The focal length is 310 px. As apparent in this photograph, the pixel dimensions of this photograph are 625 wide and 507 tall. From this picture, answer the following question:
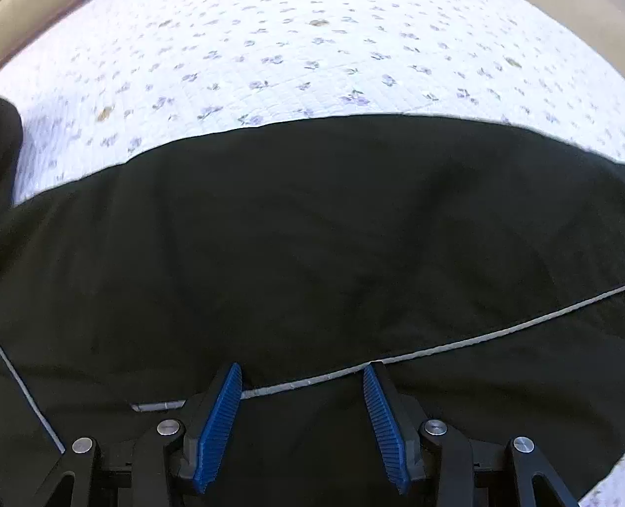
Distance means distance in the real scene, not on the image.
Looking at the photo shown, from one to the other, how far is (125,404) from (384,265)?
12.3 cm

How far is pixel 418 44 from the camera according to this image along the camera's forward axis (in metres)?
0.227

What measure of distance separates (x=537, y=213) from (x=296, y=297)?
0.433ft

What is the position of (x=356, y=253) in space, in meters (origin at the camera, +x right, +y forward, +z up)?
(0.017, 0.121, 0.000)

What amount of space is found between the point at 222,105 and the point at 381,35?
170 mm

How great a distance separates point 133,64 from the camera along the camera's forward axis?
24.7 cm

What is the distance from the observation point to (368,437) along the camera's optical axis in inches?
3.70

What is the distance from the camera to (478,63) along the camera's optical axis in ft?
0.712

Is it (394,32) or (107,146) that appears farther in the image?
(394,32)

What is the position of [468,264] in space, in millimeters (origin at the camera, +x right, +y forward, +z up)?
(68, 121, -3)

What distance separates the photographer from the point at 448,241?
12.5cm

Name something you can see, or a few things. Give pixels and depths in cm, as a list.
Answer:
- floral quilted bed (312, 50): 22.1 cm
- large black hooded jacket (312, 249): 12.1 cm

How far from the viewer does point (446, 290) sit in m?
0.118

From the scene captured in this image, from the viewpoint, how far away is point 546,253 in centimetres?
12.2

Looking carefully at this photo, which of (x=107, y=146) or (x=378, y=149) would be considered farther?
(x=107, y=146)

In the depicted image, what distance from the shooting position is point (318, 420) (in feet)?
0.321

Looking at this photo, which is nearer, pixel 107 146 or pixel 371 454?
pixel 371 454
